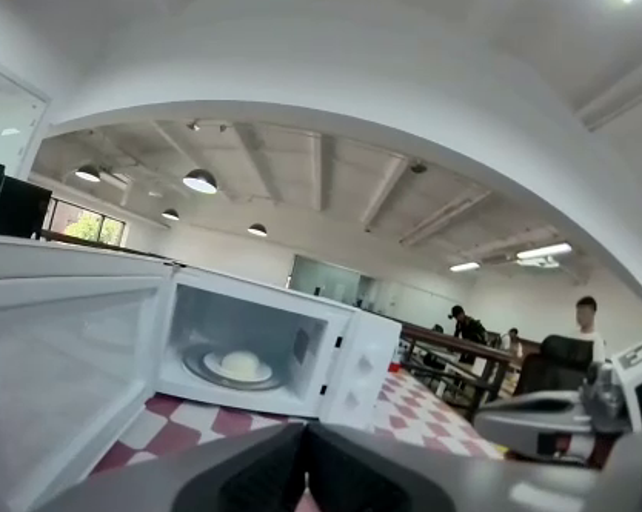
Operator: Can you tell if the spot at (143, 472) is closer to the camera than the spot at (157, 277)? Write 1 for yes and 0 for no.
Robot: 1
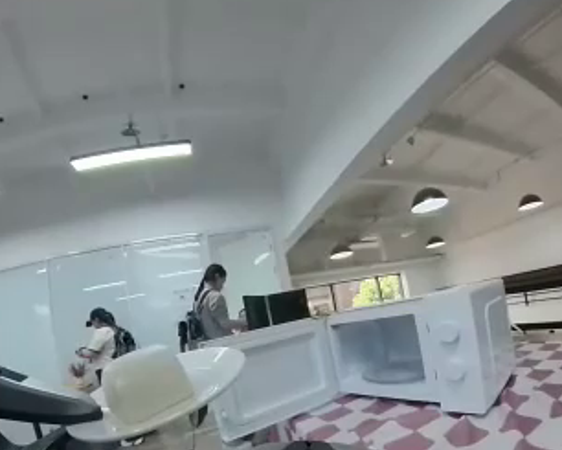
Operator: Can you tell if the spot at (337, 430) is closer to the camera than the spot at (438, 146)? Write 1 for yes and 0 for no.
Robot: 1
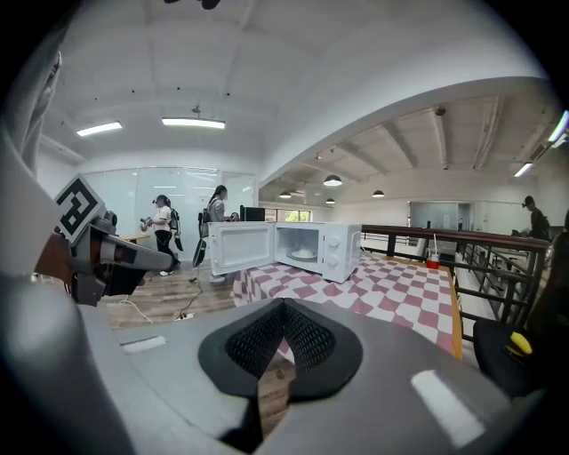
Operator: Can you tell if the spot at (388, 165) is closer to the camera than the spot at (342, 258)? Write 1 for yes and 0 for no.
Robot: 0
